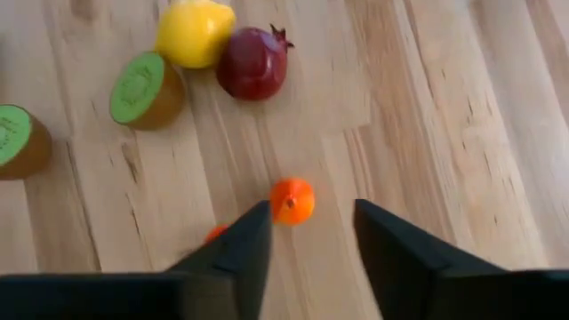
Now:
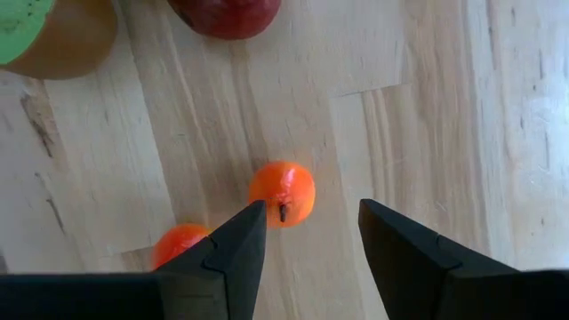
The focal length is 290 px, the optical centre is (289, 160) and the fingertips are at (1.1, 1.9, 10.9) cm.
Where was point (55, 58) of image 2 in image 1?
[154, 118]
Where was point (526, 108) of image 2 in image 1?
[465, 135]
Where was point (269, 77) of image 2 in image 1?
[280, 124]
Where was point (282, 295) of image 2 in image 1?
[295, 287]
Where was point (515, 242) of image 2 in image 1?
[476, 237]
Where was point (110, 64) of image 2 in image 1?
[179, 122]
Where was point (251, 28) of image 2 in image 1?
[267, 93]
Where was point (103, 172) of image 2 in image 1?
[169, 193]
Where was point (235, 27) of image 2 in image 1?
[257, 93]
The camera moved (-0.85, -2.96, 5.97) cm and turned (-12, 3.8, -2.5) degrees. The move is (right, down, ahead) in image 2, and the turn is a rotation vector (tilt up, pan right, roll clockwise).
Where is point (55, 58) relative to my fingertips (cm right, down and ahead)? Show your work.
Same point in image 1: (154, 118)
Lens distortion: small
With the camera's turn undone = (154, 118) rotated by (12, -3.8, 2.5) degrees = (125, 43)
Shift in x = 125 − 55 = 70 px
Pixels from centre = 125 − 289 = -164 px
Depth = (focal length × move right − pixels from centre × move ahead) ÷ shift = (290 × (-0.85) − (-164) × 5.97) ÷ 70 = (-246.5 − (-979.08)) ÷ 70 = 732.58 ÷ 70 = 10.5 cm
Right of the camera ≈ -8.6 cm
Down from the camera ≈ -3.8 cm
Offset = (right, down, depth) − fingertips = (-8.6, -3.8, 10.5) − (1.1, 1.9, 10.9) = (-9.7, -5.7, -0.4) cm
Between the fingers? no
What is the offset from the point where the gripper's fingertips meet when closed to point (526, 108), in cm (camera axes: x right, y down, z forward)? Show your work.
Same point in image 1: (465, 135)
Lens distortion: small
With the camera's turn undone = (465, 135) rotated by (12, -3.8, 2.5) degrees = (448, 81)
Shift in x = 448 − 526 = -78 px
Pixels from centre = 448 − 289 = 159 px
Depth = (focal length × move right − pixels from centre × move ahead) ÷ shift = (290 × (-0.85) − 159 × 5.97) ÷ (-78) = (-246.5 − 949.23) ÷ (-78) = -1195.73 ÷ (-78) = 15.3 cm
Right of the camera ≈ 12.7 cm
Down from the camera ≈ -2.8 cm
Offset = (right, down, depth) − fingertips = (12.7, -2.8, 15.3) − (1.1, 1.9, 10.9) = (11.6, -4.7, 4.4) cm
Between the fingers? no
